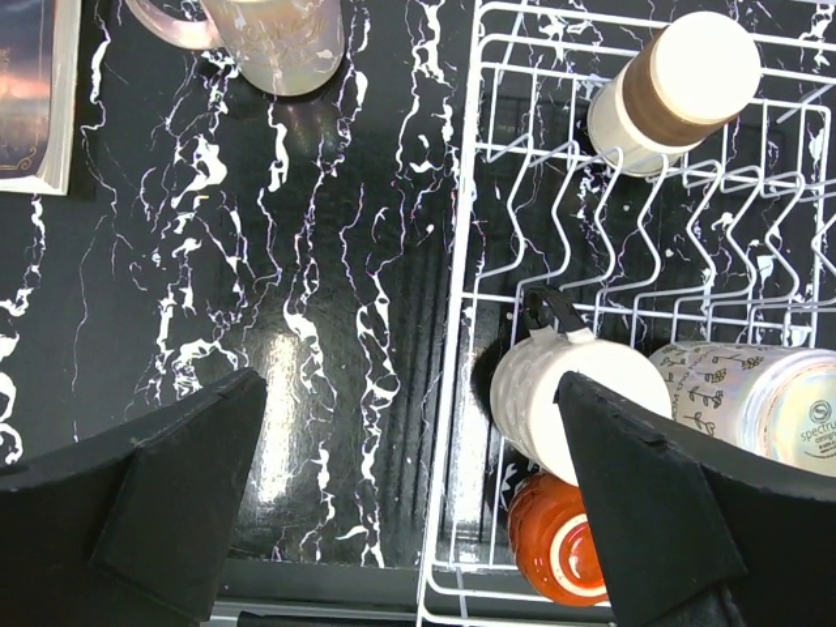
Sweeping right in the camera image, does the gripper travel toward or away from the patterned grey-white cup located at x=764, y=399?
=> toward
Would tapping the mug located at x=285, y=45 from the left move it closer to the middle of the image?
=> yes
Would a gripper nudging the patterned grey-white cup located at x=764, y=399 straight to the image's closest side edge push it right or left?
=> right
